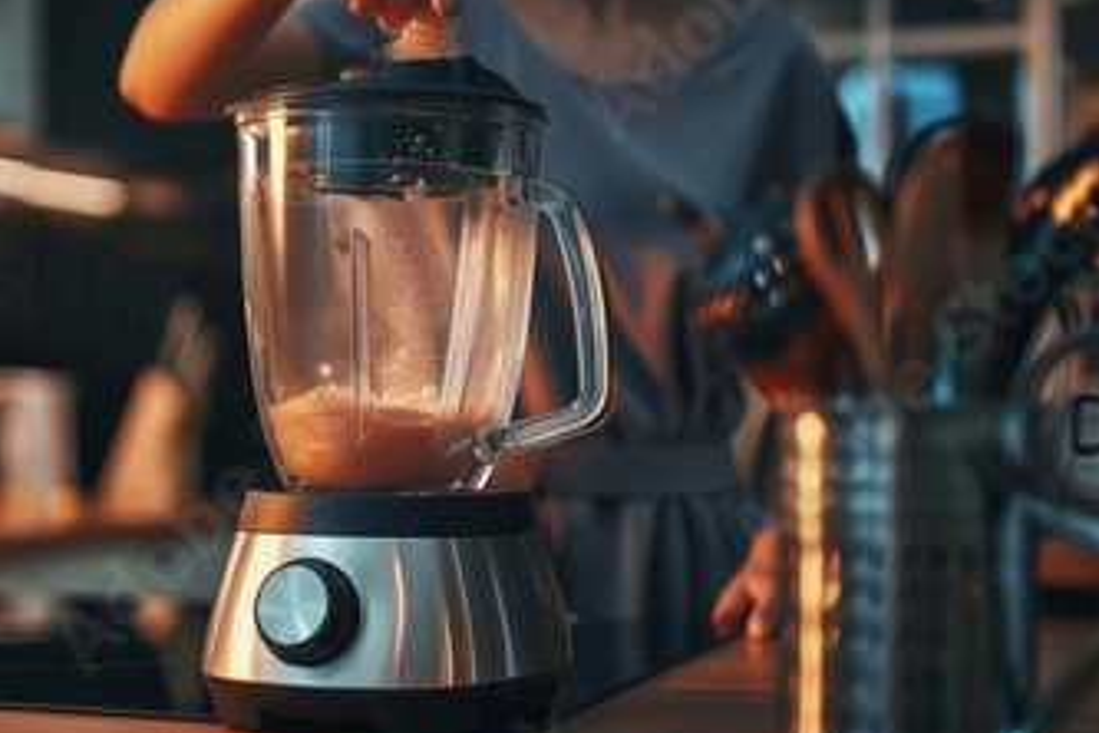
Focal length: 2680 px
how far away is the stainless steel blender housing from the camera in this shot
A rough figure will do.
about 1.5 m
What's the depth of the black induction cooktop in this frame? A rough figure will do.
about 1.9 m
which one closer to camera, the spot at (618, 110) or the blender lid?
the blender lid
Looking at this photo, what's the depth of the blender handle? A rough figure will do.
about 1.6 m
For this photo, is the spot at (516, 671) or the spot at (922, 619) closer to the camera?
the spot at (922, 619)
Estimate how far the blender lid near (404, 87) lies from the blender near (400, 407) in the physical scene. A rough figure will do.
about 0.2 m
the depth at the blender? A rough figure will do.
about 1.6 m
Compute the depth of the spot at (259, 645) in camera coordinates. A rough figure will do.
about 1.5 m
